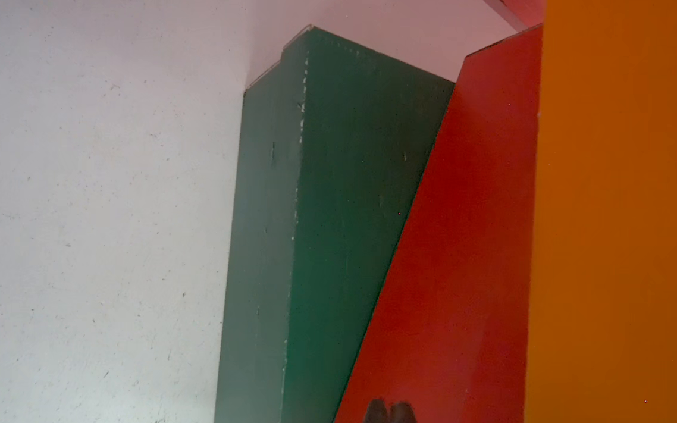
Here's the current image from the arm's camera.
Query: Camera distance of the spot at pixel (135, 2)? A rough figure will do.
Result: 27 centimeters
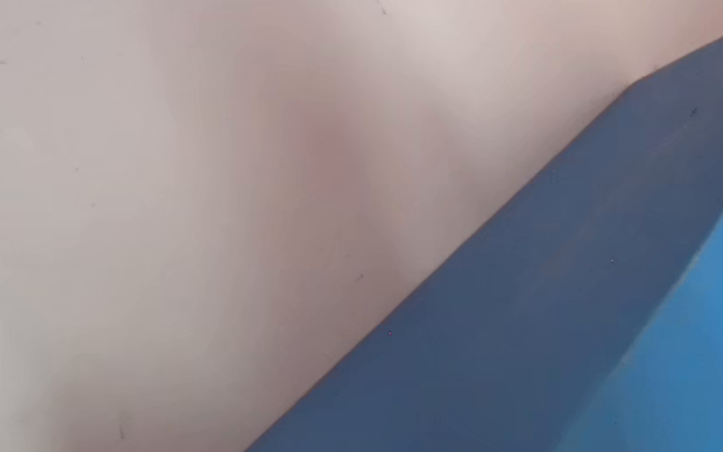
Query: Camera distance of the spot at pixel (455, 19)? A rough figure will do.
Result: 26 centimeters
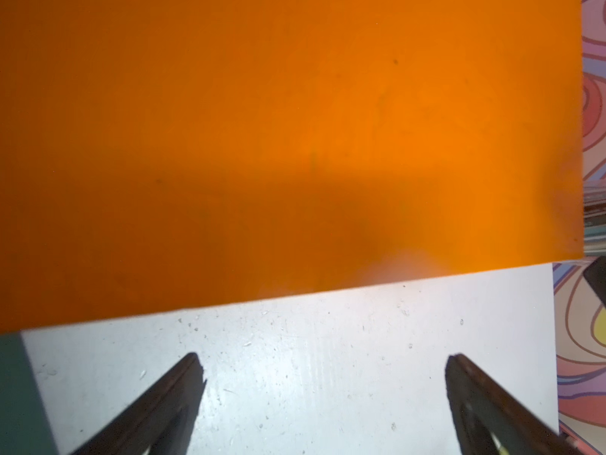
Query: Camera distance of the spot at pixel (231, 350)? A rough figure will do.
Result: 18 centimeters
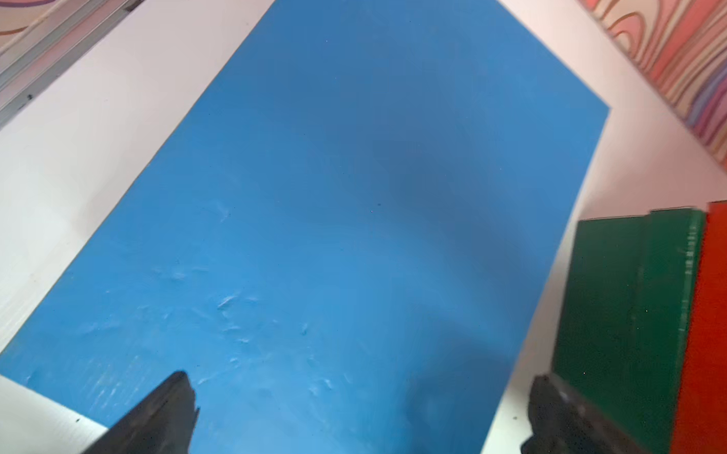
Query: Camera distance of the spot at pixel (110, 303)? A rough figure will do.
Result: 17 centimeters
